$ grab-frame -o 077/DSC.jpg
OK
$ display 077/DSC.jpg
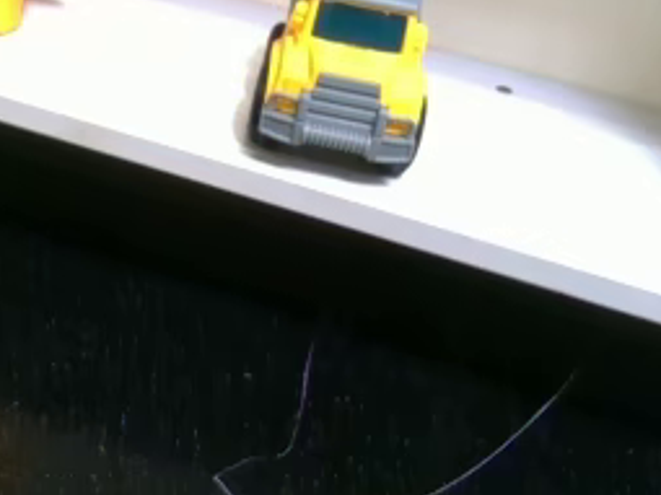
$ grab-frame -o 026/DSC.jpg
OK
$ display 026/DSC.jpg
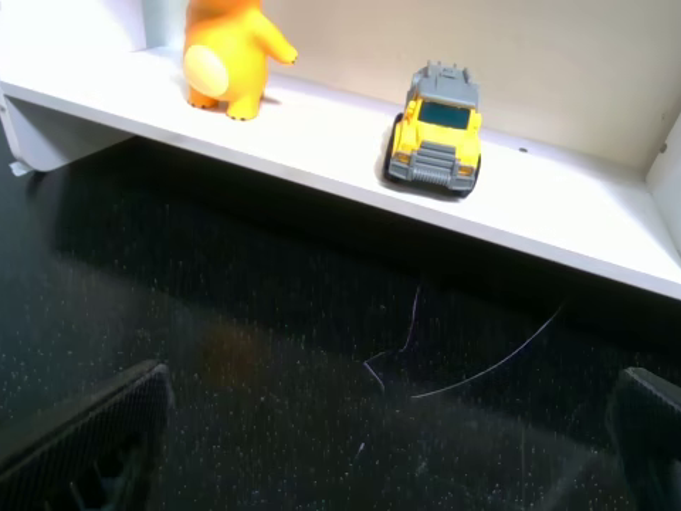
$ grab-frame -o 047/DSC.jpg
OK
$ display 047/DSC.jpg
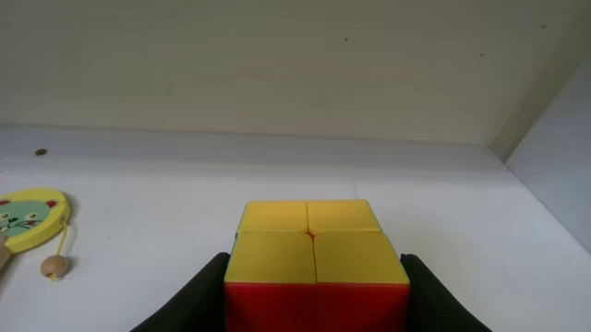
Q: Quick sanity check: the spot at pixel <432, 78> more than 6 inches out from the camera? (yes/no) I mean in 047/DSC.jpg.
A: Yes.
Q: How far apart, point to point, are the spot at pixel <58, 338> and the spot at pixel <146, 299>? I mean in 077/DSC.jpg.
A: About 2.0 inches, straight-line.
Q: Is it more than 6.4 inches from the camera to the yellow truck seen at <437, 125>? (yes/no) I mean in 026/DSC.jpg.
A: Yes.
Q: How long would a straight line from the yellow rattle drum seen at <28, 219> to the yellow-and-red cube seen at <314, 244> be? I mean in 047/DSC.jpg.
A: roughly 8.2 inches
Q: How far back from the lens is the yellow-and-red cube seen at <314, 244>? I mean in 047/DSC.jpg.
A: Close to 3.4 inches.
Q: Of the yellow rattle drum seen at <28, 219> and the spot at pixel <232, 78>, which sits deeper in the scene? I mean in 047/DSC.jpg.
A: The spot at pixel <232, 78> sits farther back.
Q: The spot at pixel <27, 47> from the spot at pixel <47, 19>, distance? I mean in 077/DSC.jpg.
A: The distance is about 1.6 inches.
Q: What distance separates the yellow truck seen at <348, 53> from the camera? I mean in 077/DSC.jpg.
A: Depth: 11.8 inches.
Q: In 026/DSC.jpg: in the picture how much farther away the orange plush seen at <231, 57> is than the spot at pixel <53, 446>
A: Roughly 11.0 inches farther from the camera.
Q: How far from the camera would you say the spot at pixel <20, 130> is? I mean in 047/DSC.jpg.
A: About 10.7 inches.
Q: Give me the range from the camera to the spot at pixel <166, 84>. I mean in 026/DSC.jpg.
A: Its depth is about 16.9 inches.
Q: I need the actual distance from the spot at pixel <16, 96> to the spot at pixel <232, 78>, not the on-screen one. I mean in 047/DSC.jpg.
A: I'd say 7.0 inches.
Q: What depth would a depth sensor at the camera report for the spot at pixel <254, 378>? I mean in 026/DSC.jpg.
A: The camera is 11.2 inches from the spot at pixel <254, 378>.
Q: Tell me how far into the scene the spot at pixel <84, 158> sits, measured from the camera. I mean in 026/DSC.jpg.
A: It's about 19.2 inches away.
